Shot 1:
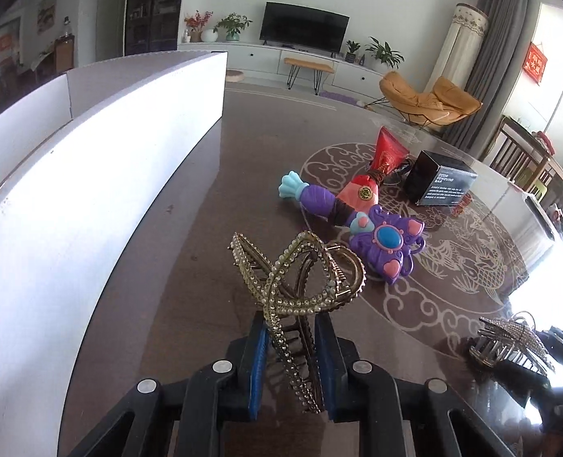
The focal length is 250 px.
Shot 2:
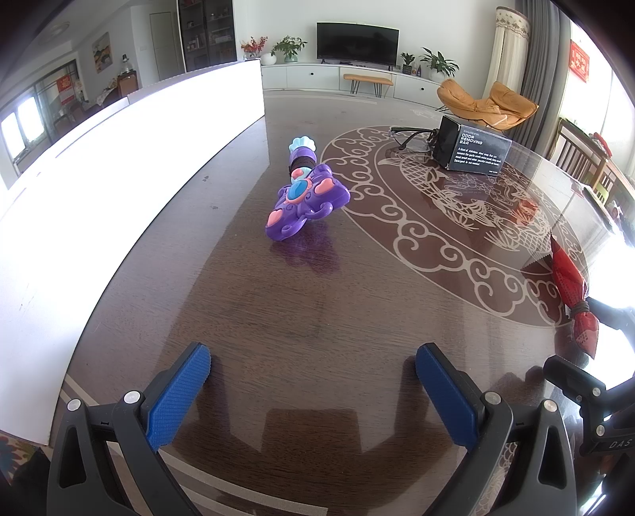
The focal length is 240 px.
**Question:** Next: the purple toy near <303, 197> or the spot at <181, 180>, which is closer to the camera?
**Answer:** The purple toy near <303, 197>

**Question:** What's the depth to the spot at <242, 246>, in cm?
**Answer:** 16.6 centimetres

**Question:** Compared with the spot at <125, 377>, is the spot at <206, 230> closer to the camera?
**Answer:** No

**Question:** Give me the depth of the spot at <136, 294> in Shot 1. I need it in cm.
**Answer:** 15.1 centimetres

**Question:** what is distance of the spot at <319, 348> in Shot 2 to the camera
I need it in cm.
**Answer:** 12.4 centimetres

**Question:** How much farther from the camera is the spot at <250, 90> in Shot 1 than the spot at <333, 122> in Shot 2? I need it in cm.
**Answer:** 16.2 centimetres

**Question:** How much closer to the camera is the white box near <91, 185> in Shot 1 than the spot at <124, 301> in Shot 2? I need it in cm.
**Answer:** 2.1 centimetres

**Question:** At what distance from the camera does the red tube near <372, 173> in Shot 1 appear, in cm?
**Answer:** 24.7 centimetres

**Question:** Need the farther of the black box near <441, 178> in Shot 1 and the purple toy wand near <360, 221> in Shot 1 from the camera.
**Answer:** The black box

